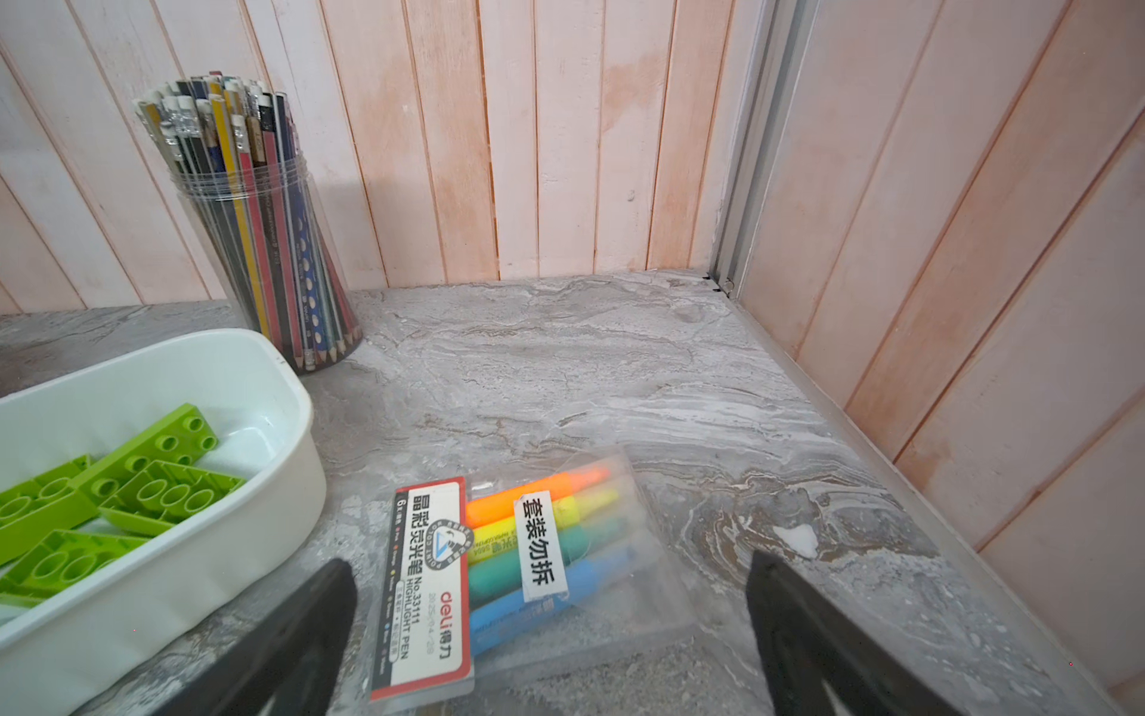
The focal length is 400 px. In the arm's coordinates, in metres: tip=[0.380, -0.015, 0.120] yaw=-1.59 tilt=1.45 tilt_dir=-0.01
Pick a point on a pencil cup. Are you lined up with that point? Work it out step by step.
Pencil cup: at (260, 248)
Going straight down, the gripper lands: below the image
Offset right in the image ≈ -0.196 m
Offset up in the image ≈ 0.221 m
Image right, in the arm's axes = (cos(yaw), sin(yaw)) = (cos(-1.59), sin(-1.59)) = (-0.019, -1.000)
Image up, in the arm's axes = (-sin(yaw), cos(yaw)) = (1.000, -0.019)
Move = offset right × image right + offset up × image up = -0.196 × (-0.019, -1.000) + 0.221 × (1.000, -0.019) = (0.225, 0.192) m
New position = tip + move = (0.380, -0.015) + (0.225, 0.192) = (0.605, 0.177) m
Distance to move = √(0.225² + 0.192²) = 0.296 m
Lined up (within 0.02 m)? 0.296 ≥ 0.02, so no
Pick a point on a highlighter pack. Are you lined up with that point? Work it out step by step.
Highlighter pack: at (532, 545)
Going straight down, the gripper lands: below the image
Offset right in the image ≈ -0.008 m
Offset up in the image ≈ 0.064 m
Image right, in the arm's axes = (cos(yaw), sin(yaw)) = (cos(-1.59), sin(-1.59)) = (-0.019, -1.000)
Image up, in the arm's axes = (-sin(yaw), cos(yaw)) = (1.000, -0.019)
Move = offset right × image right + offset up × image up = -0.008 × (-0.019, -1.000) + 0.064 × (1.000, -0.019) = (0.064, 0.007) m
New position = tip + move = (0.380, -0.015) + (0.064, 0.007) = (0.444, -0.008) m
Distance to move = √(0.064² + 0.007²) = 0.064 m
Lined up (within 0.02 m)? 0.064 ≥ 0.02, so no
